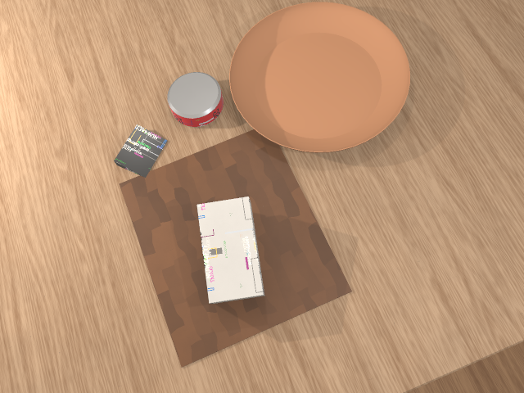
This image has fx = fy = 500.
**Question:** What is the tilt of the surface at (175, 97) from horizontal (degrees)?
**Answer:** 0

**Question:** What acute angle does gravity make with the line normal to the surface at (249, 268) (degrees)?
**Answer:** 10

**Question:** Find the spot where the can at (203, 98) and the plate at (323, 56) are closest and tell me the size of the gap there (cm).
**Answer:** 1.6

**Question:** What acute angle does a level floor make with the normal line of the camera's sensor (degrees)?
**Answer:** 68

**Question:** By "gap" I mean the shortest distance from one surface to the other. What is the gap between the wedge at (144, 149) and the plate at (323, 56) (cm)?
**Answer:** 12.2

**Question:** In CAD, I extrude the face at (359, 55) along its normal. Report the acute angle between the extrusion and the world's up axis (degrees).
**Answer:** 0

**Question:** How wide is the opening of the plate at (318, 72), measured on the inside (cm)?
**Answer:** 27.7

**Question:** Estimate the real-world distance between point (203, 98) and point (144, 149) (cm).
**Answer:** 12.1

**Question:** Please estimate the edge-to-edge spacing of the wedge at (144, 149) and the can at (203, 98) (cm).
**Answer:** 3.5

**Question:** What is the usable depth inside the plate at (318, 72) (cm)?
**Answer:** 3.0

